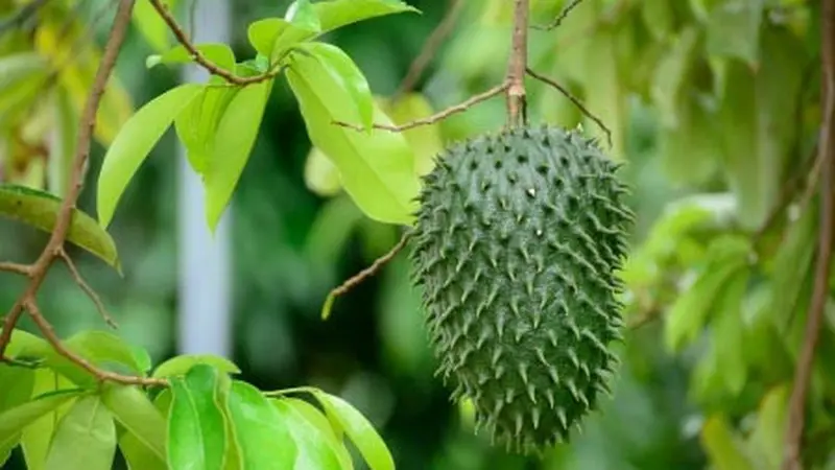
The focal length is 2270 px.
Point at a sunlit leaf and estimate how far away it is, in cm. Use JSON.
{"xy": [354, 148], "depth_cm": 142.3}
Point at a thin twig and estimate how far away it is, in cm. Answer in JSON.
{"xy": [433, 116], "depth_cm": 136.0}
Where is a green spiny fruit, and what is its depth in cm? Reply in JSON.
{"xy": [523, 277], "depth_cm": 136.0}
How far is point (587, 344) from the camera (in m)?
1.387
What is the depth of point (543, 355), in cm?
135.9
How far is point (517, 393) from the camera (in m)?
1.371
